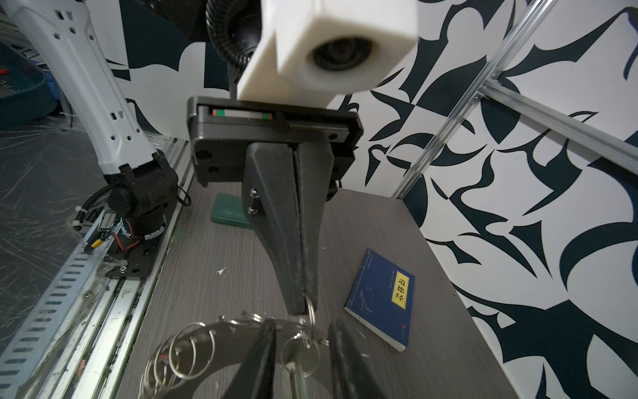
(1) The blue book: how far in front of the fingers, along the direction the hand points?
Solution: 27.7 centimetres
(2) Need to know: does aligning with the green case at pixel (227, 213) require a leftward move of the jaws? True or false?
Solution: True
(3) Do I correct left or right to get aligned with the blue book?
Solution: Right
